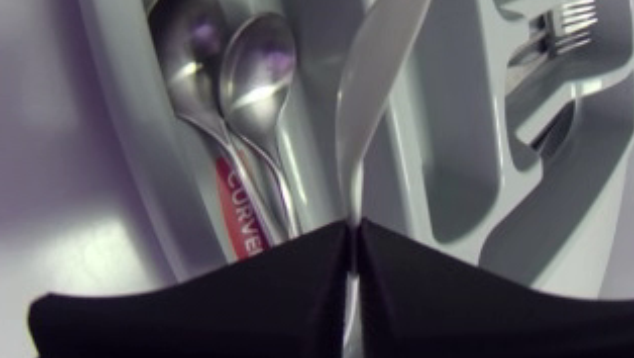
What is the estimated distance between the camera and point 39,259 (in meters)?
0.108

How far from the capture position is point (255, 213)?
0.480ft

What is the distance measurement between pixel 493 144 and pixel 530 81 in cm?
12.0

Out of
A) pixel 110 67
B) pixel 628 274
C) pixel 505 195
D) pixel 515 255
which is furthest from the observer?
pixel 628 274

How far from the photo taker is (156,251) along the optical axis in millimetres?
132

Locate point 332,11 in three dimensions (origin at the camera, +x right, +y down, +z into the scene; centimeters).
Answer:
(0.4, -4.7, 12.3)

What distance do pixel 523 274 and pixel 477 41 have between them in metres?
0.126

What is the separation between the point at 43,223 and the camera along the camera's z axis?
10.8 cm

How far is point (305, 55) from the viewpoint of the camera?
0.448 ft

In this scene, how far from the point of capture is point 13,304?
0.342 ft

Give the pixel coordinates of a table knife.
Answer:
(382, 53)

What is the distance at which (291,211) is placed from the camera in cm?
15.1

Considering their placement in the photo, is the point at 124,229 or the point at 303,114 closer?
the point at 124,229

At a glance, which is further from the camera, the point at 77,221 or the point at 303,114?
the point at 303,114

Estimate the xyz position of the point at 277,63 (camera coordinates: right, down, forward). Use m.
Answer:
(-0.012, -0.033, 0.129)

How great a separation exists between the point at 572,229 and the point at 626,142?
12.3 cm

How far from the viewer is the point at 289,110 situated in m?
0.146

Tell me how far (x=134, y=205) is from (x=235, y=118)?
0.039 metres
